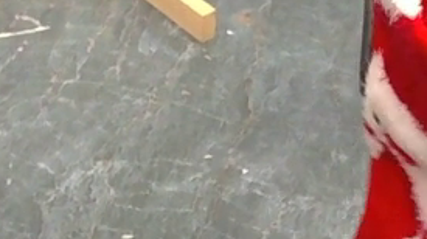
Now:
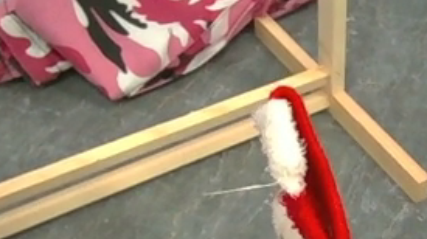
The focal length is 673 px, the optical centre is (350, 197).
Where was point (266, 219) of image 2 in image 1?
[21, 67]
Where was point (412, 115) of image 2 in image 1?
out of view
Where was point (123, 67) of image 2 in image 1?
out of view
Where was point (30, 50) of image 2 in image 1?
out of view
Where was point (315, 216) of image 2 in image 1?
moved
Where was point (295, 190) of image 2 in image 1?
moved
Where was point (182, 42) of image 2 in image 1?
out of view
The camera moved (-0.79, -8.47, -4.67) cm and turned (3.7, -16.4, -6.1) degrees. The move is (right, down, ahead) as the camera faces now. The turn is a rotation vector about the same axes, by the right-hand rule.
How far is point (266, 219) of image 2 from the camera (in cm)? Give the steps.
In image 1: (21, 67)
Lens distortion: small
Corrected for the turn = (21, 67) rotated by (-3.7, 16.4, 6.1) degrees = (249, 100)
Parallax in y = 100 - 219 = -119 px
Pixels from centre = 100 - 197 = -97 px
Depth = (focal length · move down - pixels from centre · move ahead) / parallax = (673 · (-8.47) - (-97) · (-4.67)) / (-119) = (-5700.31 - 452.99) / (-119) = -6153.3 / (-119) = 51.7 cm
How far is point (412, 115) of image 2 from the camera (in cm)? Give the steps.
In image 1: out of view, so can't triangulate
Depth ≈ 60.2 cm
